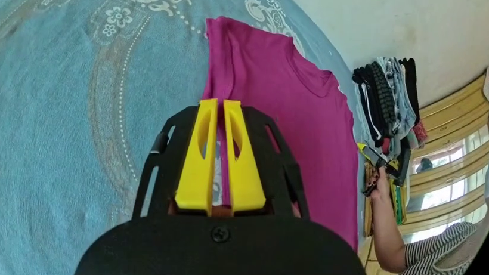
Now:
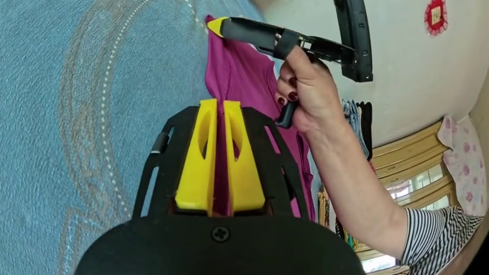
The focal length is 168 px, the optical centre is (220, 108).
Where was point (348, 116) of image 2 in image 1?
[392, 76]
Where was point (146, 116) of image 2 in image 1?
[156, 134]
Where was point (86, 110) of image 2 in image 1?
[111, 142]
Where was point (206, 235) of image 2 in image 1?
on the gripper
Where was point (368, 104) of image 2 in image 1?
[411, 60]
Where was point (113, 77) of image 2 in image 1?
[125, 113]
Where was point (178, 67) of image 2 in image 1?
[178, 84]
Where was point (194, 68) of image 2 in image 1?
[195, 79]
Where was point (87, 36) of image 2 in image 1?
[98, 89]
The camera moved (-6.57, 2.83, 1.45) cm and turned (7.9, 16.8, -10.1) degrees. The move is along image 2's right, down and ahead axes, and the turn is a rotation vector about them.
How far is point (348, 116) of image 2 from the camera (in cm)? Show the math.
Same point in image 1: (392, 76)
Lens distortion: too large to triangulate
Depth by eye ~ 92.1 cm
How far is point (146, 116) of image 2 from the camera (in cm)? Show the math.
Same point in image 1: (156, 134)
Lens distortion: small
Without the rotation = (156, 134) rotated by (-7.9, -16.8, 10.1) degrees = (80, 146)
Disparity in x = 80 - 146 = -66 px
Pixels from centre = 80 - 220 = -140 px
Depth = (focal length * move right - pixels from centre * move ahead) / disparity = (168 * (-6.57) - (-140) * 1.45) / (-66) = (-1103.76 - (-203)) / (-66) = -900.76 / (-66) = 13.6 cm
